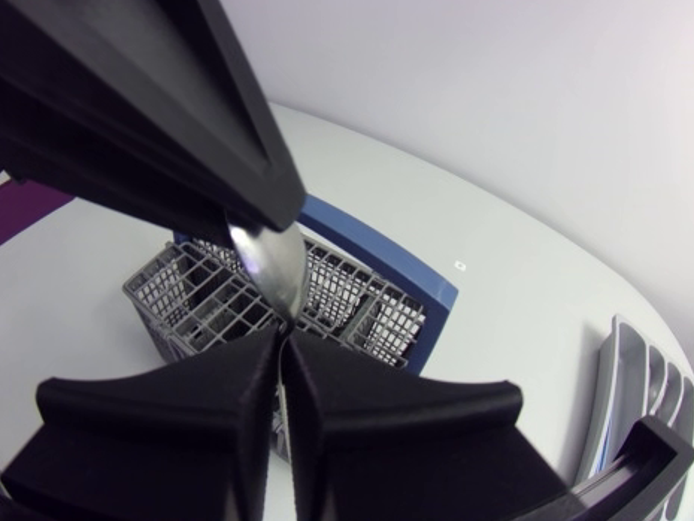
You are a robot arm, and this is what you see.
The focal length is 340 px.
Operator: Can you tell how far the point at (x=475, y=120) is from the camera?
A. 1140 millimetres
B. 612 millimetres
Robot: B.
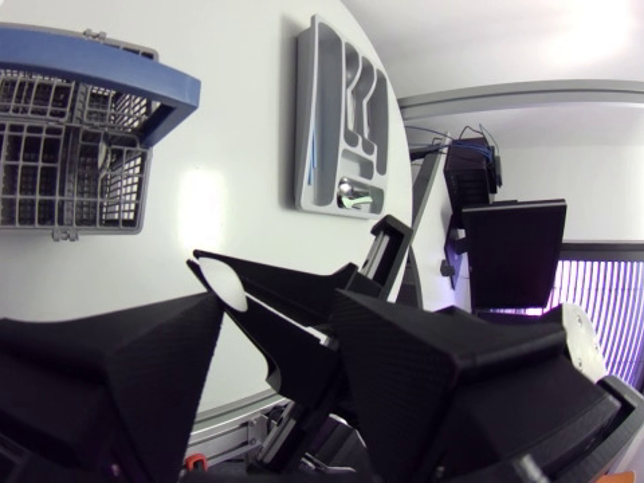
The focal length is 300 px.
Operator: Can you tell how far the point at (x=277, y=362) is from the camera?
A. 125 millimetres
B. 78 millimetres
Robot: A.
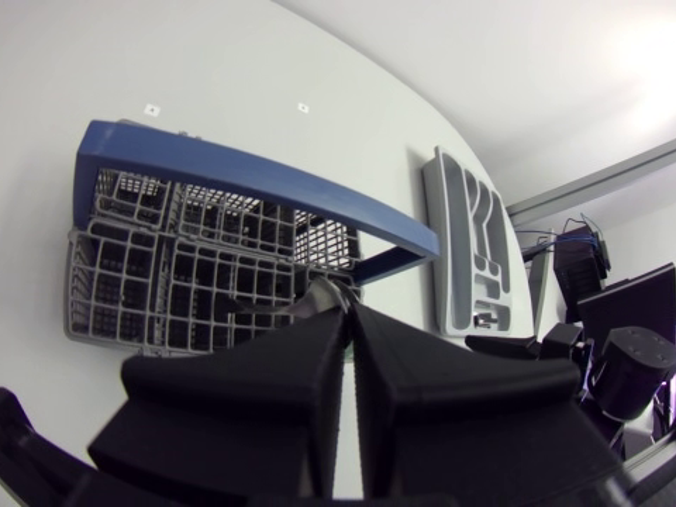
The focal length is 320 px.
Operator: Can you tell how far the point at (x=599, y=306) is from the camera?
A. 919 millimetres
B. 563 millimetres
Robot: A.
